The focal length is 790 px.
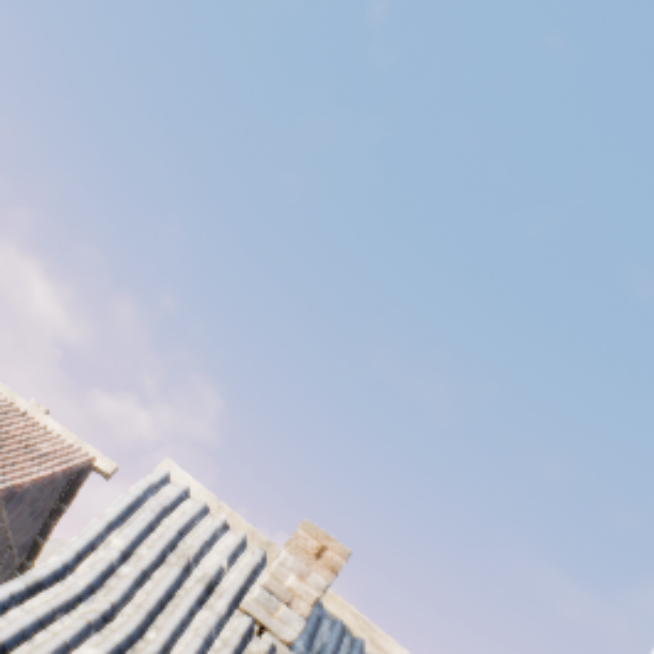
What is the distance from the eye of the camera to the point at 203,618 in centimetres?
614

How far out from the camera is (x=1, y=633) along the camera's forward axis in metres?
4.48

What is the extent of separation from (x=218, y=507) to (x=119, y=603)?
2.23 meters

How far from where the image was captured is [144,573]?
6.08 meters

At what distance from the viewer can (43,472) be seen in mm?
14445

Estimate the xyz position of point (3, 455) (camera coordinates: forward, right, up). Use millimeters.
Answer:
(14335, -6206, -2506)

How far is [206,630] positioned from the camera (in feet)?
19.5

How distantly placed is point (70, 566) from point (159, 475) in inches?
80.0

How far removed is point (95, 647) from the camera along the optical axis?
496 centimetres

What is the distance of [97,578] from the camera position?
5.65m

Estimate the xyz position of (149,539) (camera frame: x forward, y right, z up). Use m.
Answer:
(6.60, -1.56, -1.86)

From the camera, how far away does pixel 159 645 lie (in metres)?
5.44

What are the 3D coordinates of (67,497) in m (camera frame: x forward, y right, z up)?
(15.90, -5.49, -3.64)

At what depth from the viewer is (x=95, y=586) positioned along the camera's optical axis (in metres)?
5.58
